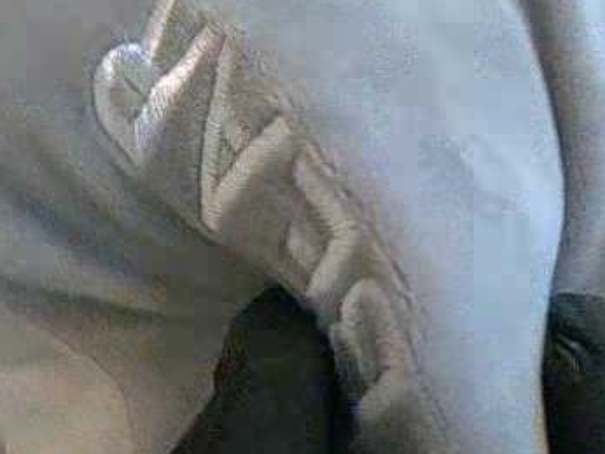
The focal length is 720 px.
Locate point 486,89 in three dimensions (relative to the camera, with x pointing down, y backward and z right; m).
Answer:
(-0.015, -0.077, 0.020)

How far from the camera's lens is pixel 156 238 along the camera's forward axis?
3.51 inches

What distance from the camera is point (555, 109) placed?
95 millimetres

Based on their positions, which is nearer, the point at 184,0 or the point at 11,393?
the point at 184,0

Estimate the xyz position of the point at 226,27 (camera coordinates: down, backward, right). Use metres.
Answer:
(-0.020, -0.074, -0.007)

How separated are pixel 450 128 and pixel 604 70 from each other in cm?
4.0

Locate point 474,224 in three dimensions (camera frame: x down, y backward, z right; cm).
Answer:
(0.0, -6.8, 1.6)

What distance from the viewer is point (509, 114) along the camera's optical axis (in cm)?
7.6

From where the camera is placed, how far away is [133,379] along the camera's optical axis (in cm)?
11.0

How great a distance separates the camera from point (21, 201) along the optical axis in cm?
9.7

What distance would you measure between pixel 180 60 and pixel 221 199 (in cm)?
1.5

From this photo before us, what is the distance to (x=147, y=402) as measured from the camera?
0.109 metres

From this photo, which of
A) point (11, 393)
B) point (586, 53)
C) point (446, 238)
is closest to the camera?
point (446, 238)

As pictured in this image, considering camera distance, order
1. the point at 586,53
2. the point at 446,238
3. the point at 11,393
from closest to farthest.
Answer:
the point at 446,238
the point at 586,53
the point at 11,393

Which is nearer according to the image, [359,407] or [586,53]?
[359,407]

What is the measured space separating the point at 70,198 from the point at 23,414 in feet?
0.209

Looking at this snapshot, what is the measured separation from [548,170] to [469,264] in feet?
0.060

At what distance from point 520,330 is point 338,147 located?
2.4 cm

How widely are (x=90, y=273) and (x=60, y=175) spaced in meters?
0.015

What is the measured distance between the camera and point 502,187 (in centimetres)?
7.0

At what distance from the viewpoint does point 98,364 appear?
11.4cm

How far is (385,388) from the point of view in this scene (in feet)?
0.213

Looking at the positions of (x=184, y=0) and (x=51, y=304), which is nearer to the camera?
(x=184, y=0)
